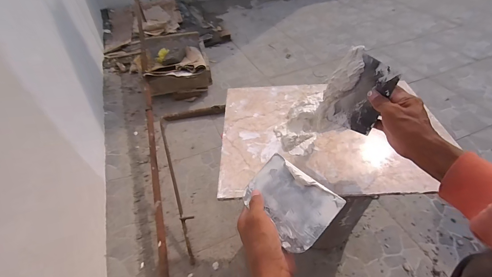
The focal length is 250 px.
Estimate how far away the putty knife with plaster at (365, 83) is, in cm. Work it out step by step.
Edge pixels: (383, 63), (342, 125)
Actual size ≈ 13.1 cm
Size in pixels = √((383 - 342)² + (125 - 63)²) = 74 px
Depth = focal length · actual size / size in pixels = 250 · 13.1 / 74 = 44.3 cm
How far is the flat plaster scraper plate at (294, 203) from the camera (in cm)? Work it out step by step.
Edge pixels: (254, 176), (323, 231)
Actual size ≈ 12.7 cm
Size in pixels = √((323 - 254)² + (231 - 176)²) = 88 px
Depth = focal length · actual size / size in pixels = 250 · 12.7 / 88 = 36.1 cm
